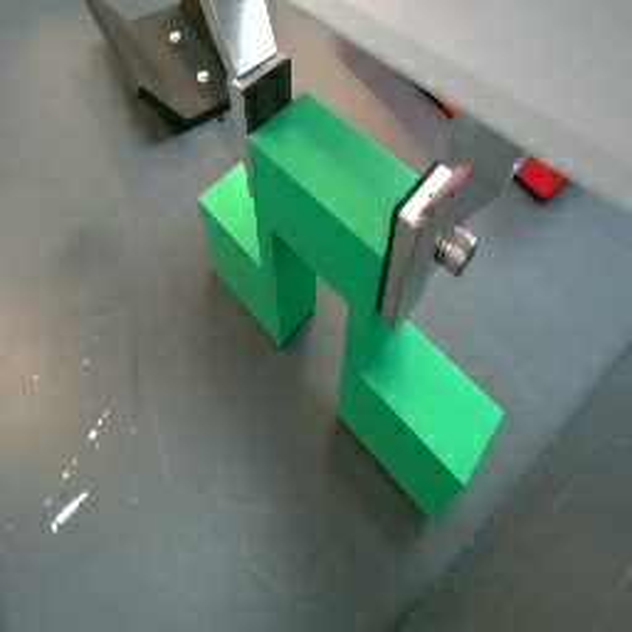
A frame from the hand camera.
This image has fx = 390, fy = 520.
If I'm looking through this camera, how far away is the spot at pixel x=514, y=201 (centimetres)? 27.2 cm
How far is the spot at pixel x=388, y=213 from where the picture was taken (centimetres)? 12.3 cm
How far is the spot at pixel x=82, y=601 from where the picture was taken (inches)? 6.5 in
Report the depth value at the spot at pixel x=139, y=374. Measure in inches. 8.2 in
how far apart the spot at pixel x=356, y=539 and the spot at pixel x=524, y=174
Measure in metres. 0.222 m
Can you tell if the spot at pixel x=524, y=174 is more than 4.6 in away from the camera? yes
